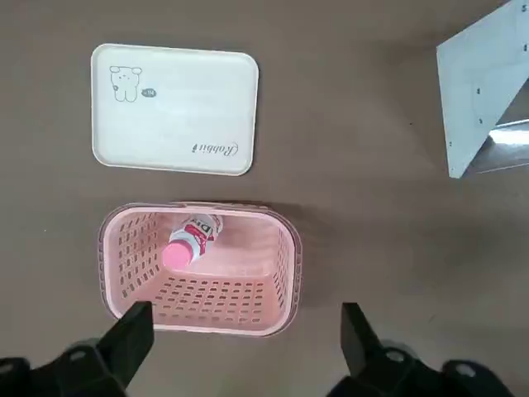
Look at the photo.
Prompt: so is the bottle at pixel (x=190, y=241) left of the tool tip or what
Return a boolean.
Response: True

Prompt: What's the camera's distance to the bottle at pixel (x=190, y=241)?
Response: I'd estimate 0.454 m.

